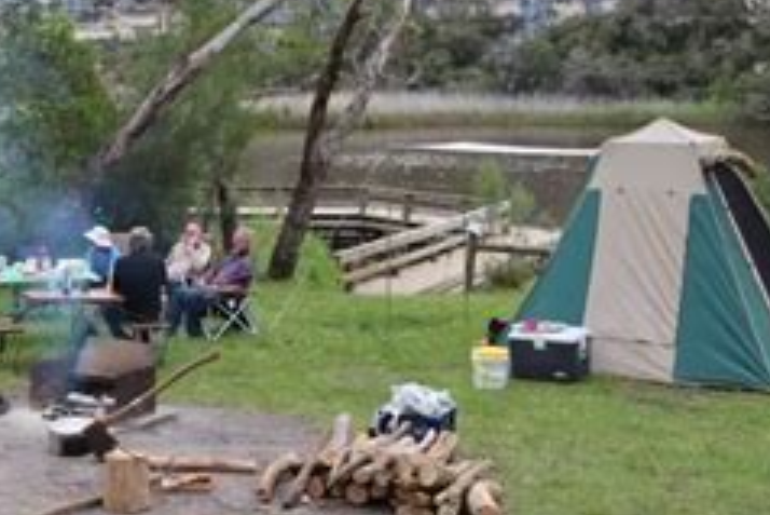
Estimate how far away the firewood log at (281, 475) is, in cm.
696.1
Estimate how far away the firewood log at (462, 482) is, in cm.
669.5
